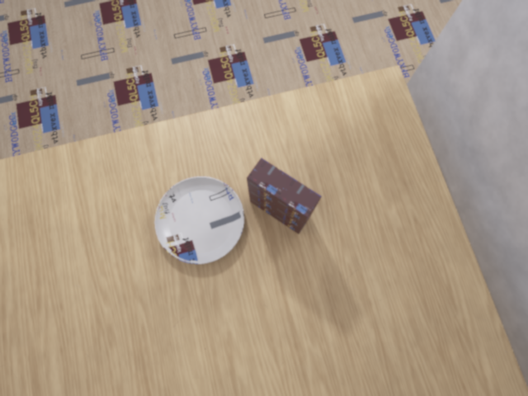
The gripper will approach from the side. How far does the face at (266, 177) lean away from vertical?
90°
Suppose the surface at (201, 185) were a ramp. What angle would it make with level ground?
36°
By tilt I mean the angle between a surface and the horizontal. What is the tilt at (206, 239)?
0°
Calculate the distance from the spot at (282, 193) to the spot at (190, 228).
21.2 cm
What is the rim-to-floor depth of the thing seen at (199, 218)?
1.8 cm
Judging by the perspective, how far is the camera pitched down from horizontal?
75°
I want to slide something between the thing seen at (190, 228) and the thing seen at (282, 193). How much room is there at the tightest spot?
1.6 cm
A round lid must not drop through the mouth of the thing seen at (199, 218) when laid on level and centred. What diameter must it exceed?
15.1 cm
